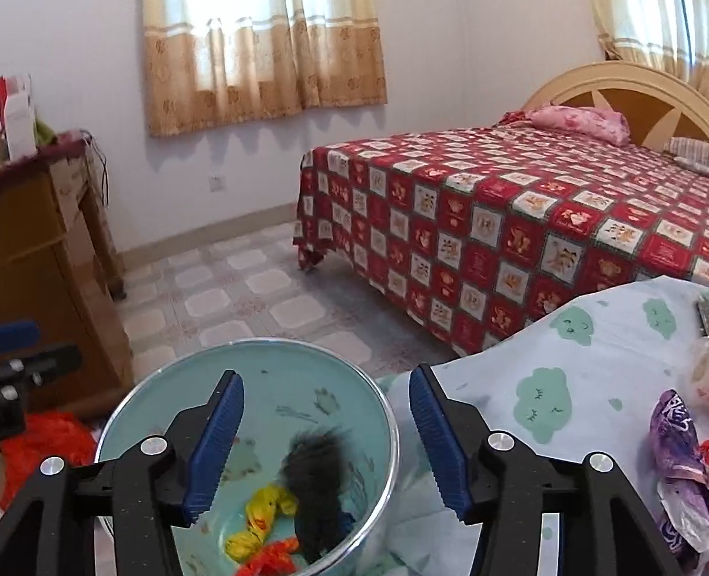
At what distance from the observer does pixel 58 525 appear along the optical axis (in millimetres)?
37

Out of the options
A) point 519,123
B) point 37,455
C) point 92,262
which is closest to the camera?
point 37,455

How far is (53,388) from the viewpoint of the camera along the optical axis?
74.8cm

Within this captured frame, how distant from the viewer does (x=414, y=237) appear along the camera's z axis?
0.968 meters

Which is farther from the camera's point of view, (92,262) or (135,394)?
(92,262)

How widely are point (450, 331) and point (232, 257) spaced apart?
1319 millimetres

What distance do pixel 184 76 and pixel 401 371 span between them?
175.0cm

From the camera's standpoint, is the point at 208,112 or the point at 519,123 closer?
the point at 208,112

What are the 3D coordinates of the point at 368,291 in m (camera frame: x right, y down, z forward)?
(0.060, 0.013, 1.515)

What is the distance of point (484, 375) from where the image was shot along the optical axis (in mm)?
290

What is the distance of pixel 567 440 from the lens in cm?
18.8

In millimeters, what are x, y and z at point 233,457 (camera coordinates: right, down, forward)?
(-130, 189, 355)

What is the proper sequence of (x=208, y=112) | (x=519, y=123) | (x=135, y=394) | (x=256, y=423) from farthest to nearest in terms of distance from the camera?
(x=519, y=123) → (x=208, y=112) → (x=256, y=423) → (x=135, y=394)

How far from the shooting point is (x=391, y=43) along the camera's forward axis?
2136 millimetres

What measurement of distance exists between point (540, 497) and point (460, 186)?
2.609ft

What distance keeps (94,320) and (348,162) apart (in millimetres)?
897

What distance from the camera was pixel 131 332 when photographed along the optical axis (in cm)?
130.3

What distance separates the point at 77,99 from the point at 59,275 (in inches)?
52.07

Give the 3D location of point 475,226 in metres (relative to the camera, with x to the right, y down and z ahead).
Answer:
(0.270, -0.135, 0.771)

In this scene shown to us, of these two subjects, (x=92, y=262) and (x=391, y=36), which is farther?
(x=391, y=36)

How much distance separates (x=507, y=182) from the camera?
2.393 feet

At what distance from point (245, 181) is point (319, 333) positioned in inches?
47.46

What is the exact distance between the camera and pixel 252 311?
1.422 metres
